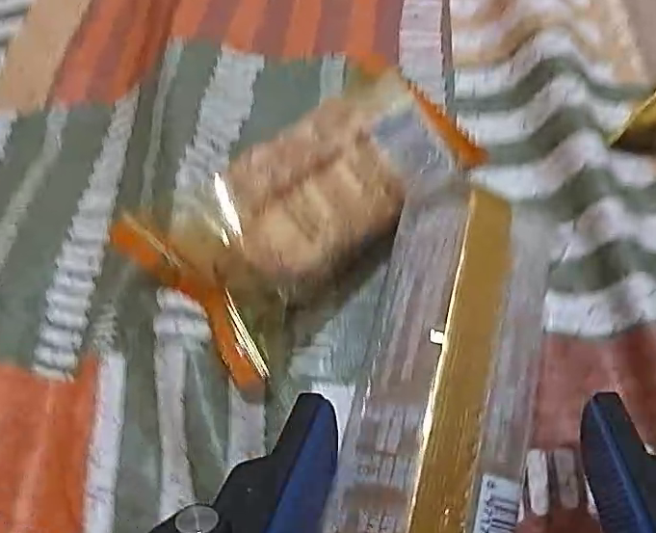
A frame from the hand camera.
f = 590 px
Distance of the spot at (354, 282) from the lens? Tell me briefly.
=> The distance between the lens and the spot at (354, 282) is 0.162 m.
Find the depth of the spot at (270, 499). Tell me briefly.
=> The spot at (270, 499) lies at roughly 0.087 m from the camera.
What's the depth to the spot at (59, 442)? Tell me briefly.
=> The depth of the spot at (59, 442) is 0.144 m.
